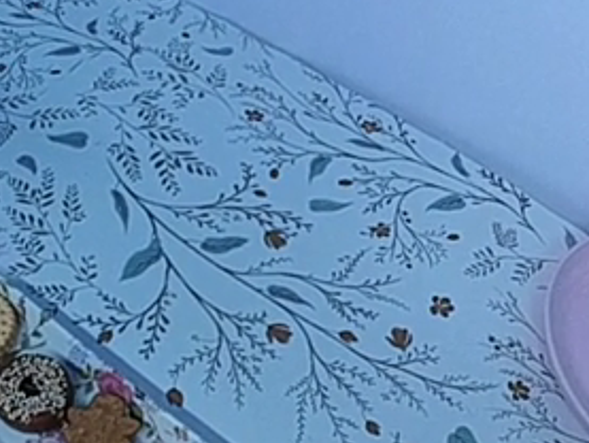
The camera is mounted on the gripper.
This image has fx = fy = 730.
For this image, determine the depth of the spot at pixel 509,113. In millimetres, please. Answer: ~532 millimetres.
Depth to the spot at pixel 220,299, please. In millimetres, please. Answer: ~437 millimetres.
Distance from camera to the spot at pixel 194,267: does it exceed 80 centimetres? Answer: No.
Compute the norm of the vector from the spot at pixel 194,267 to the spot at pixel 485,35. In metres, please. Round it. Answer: ~0.27 metres.
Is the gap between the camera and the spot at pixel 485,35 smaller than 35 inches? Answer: Yes.
